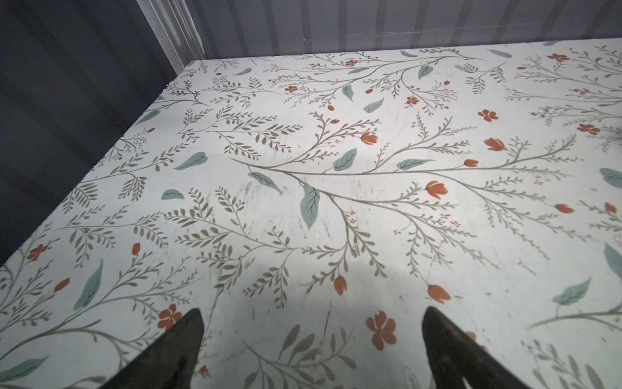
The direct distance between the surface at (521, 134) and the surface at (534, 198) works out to 7cm.
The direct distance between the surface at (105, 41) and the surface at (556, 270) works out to 48cm.
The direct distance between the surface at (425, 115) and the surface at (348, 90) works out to 9cm.
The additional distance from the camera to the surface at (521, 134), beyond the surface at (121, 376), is 13cm.
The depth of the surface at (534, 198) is 16cm.
